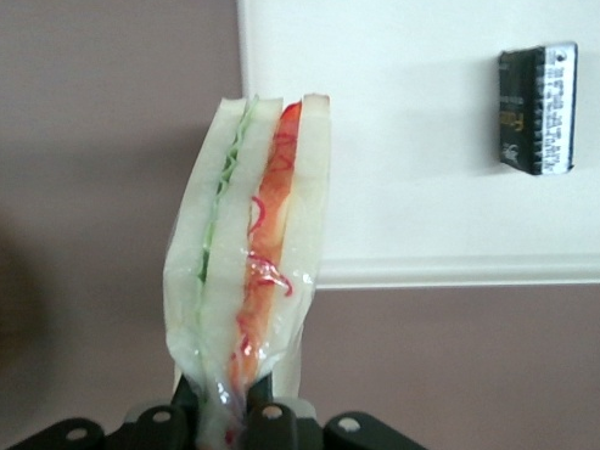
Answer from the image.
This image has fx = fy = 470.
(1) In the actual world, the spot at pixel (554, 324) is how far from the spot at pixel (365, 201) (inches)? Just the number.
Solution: 7.1
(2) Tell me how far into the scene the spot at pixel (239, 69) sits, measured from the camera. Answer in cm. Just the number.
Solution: 32.1
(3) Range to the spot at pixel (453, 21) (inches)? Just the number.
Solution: 12.1
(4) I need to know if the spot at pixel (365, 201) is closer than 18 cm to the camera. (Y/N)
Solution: N.
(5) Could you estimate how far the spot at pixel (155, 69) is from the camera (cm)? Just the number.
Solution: 32.3
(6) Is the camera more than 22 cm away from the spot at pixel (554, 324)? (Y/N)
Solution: Y.
